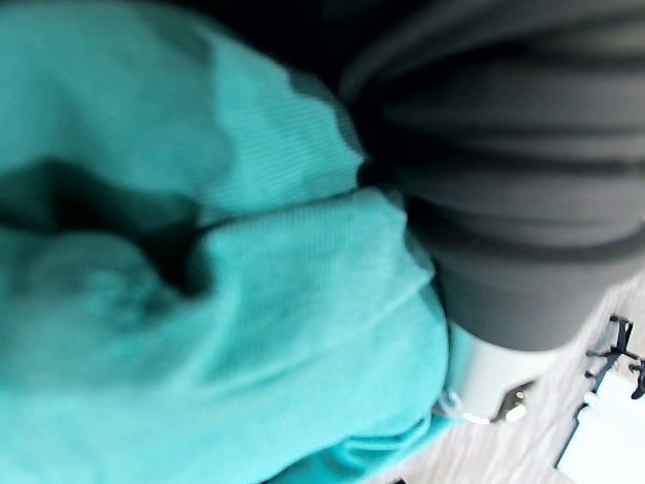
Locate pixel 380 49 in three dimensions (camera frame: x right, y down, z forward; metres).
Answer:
(0.013, -0.042, 0.069)

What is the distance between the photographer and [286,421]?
0.272 feet

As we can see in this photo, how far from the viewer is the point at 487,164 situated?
7.1cm

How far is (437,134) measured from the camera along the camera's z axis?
0.07 metres

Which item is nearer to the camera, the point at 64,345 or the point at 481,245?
the point at 64,345

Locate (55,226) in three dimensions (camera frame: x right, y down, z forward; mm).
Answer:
(-54, -3, 65)

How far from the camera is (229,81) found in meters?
0.07

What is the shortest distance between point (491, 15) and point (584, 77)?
20mm

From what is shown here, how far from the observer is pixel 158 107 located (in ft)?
0.21

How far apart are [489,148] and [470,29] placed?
2.4cm

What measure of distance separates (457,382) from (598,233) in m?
0.07

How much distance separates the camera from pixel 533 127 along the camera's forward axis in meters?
0.06

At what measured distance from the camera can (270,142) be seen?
2.72 inches

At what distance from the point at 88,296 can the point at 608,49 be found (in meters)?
0.10

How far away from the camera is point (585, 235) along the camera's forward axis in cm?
7.5

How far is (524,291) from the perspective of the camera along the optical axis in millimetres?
85

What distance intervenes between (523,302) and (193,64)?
102 millimetres

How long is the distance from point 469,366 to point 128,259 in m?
0.11

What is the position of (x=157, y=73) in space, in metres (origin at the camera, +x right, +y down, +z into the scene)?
(-0.032, -0.033, 0.063)
